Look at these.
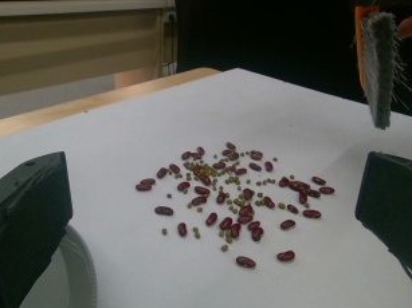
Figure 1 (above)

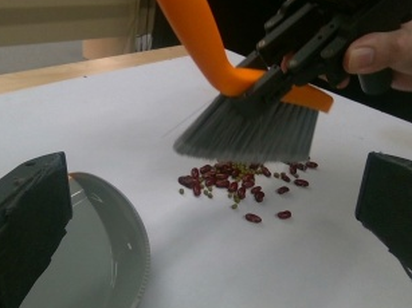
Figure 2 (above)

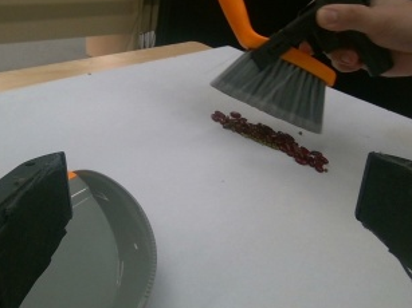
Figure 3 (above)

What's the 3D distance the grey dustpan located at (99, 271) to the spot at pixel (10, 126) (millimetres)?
204 millimeters.
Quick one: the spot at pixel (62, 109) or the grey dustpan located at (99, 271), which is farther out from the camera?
The spot at pixel (62, 109).
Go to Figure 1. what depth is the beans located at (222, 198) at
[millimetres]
284 millimeters.
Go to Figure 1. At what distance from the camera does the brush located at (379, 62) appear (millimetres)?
307 millimeters.
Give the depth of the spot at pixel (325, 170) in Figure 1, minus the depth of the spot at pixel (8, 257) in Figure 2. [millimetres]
295 millimeters.
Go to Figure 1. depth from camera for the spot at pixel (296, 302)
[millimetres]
205 millimeters.
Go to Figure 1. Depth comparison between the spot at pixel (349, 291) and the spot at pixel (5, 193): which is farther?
The spot at pixel (349, 291).
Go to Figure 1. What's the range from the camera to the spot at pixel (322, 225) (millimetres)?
272 millimeters.
